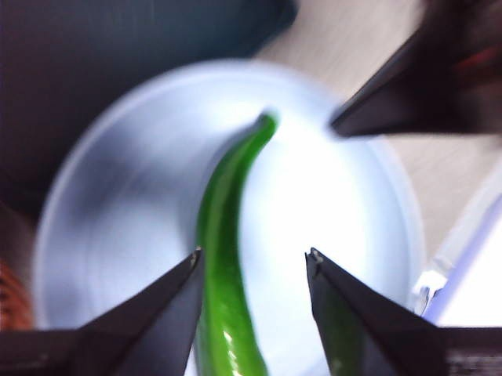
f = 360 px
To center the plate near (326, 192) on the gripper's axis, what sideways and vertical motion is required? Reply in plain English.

Move 5.4 cm to the right and 2.7 cm down.

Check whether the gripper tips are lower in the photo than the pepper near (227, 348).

No.

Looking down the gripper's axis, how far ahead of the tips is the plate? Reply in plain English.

14.1 cm ahead.

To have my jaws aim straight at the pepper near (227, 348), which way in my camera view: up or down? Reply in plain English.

Move the hand down.

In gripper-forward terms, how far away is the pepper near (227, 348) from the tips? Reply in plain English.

Roughly 4.1 cm ahead of the tips.

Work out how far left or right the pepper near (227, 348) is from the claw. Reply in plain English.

About 1.6 cm to the left.

